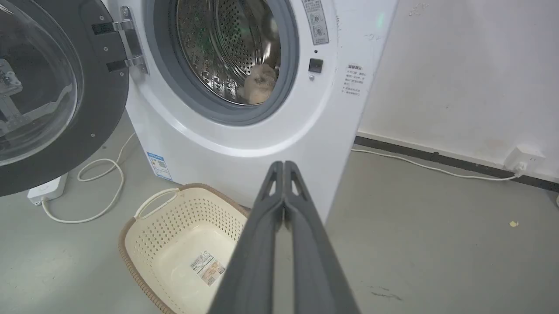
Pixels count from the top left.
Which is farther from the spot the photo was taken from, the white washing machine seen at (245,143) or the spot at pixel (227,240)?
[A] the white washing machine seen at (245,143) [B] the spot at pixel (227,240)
B
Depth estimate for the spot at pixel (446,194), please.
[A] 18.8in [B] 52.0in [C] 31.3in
C
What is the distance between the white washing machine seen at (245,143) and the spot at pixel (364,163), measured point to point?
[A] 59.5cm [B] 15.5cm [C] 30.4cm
A
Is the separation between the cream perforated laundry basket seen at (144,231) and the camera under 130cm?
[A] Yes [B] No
A
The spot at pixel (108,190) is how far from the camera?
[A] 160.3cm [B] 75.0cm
B
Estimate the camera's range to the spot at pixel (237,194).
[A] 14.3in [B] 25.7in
B
